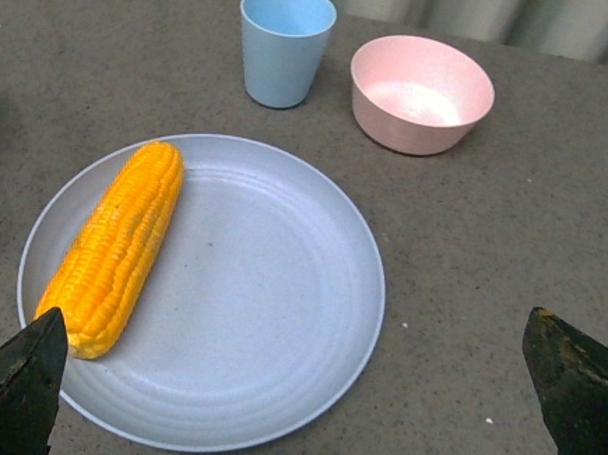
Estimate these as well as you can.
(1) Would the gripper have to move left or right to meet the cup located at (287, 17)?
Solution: right
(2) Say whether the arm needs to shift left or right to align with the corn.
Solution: left
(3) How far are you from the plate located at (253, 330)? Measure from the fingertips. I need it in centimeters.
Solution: 24.9 cm
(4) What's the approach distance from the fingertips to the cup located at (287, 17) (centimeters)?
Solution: 42.0 cm
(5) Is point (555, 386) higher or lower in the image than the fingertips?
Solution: lower
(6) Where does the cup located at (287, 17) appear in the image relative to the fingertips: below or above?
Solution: above
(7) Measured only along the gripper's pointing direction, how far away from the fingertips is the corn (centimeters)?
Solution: 16.3 cm
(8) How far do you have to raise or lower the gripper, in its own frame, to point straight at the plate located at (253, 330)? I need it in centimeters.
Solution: down 17.2 cm
